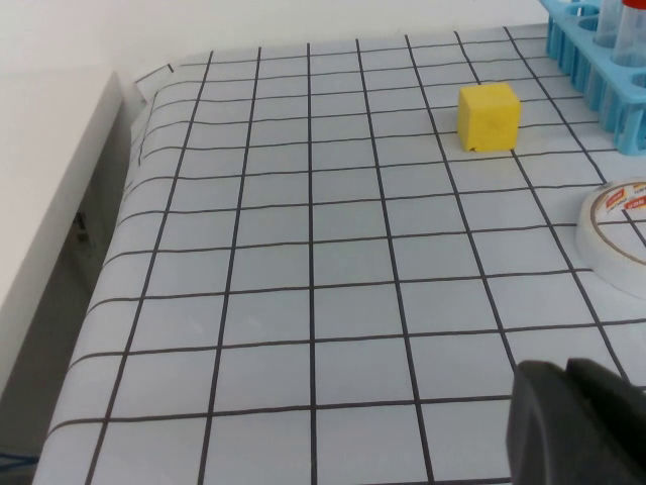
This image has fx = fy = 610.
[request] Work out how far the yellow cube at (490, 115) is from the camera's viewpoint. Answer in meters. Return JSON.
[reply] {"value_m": 0.449}
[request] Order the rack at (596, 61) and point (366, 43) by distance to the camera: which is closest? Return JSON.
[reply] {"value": "rack at (596, 61)"}
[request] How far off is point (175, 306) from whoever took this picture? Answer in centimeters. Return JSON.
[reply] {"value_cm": 35.8}
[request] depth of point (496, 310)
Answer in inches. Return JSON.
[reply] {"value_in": 13.4}
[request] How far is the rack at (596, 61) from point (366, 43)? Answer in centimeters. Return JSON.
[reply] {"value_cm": 25.6}
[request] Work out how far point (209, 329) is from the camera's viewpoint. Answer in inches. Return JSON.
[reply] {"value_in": 13.4}
